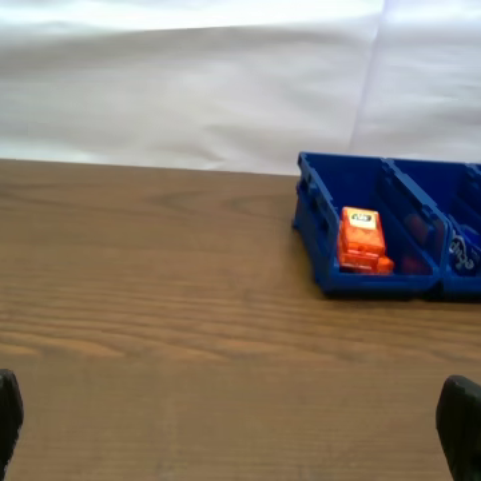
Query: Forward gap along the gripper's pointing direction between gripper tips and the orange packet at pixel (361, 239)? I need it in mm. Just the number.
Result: 300
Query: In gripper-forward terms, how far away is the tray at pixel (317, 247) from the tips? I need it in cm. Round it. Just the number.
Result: 29
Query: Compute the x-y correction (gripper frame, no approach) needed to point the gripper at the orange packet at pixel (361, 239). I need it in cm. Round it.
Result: right: 11, down: 11
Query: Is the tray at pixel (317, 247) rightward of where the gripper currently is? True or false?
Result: True
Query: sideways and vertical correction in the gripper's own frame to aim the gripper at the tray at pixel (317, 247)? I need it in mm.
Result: right: 71, down: 112
